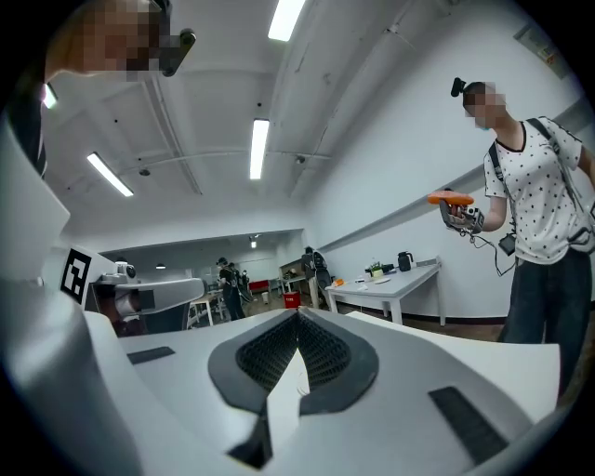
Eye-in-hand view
pixel column 304, row 136 depth value (meters)	2.31
pixel column 192, row 197 → pixel column 341, row 243 length (meters)	3.90
distance camera to pixel column 341, row 243 (meters)	2.94
